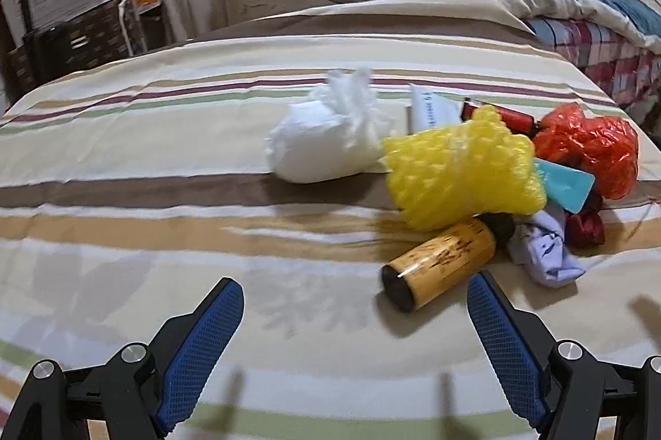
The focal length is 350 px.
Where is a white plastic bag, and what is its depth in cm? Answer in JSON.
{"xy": [317, 139], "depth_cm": 17.4}
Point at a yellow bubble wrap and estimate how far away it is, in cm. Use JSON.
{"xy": [459, 171], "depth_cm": 14.8}
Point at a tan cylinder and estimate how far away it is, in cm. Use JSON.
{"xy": [435, 266], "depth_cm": 13.9}
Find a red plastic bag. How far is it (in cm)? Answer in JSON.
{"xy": [594, 147], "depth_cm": 16.0}
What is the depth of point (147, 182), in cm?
20.8
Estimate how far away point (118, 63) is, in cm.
37.3
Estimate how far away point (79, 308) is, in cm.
13.9
